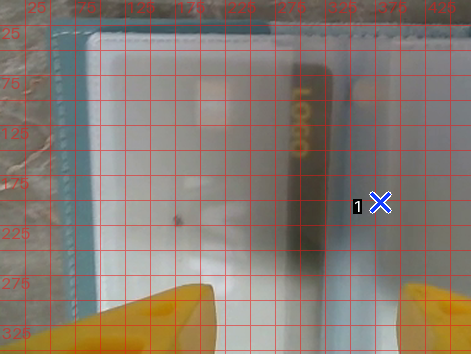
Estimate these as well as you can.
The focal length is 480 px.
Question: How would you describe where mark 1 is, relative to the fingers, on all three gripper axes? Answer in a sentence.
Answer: Relative to the gripper's fingertips, mark 1 is positioned 1.6 cm to the right, 1.2 cm up and 1.7 cm forward.

